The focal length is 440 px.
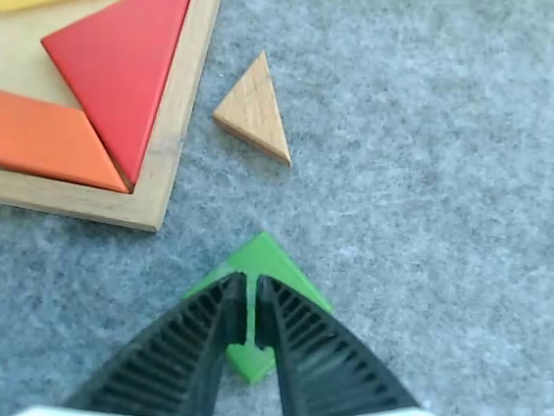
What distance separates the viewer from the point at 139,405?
80mm

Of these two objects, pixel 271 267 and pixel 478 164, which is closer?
pixel 271 267

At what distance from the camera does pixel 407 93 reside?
177mm

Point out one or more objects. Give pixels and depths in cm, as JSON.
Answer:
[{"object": "plain wooden triangle", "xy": [254, 114], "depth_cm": 16.0}]

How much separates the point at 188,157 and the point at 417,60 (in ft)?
0.333

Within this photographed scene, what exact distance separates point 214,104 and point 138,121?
0.099 ft

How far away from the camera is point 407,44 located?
7.24 inches

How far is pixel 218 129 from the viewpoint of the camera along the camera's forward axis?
0.167 metres

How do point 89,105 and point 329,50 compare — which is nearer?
point 89,105

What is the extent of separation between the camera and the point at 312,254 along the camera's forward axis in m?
0.156

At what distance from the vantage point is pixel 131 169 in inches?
5.92

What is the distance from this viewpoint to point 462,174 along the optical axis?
0.169 m

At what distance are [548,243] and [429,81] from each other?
0.076m

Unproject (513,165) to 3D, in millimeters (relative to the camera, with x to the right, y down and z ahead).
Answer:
(91, -16, 171)

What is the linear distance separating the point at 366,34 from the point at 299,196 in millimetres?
77

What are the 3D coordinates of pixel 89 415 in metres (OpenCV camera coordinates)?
(-0.031, 0.035, 0.074)

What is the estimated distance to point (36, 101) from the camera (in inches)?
6.03
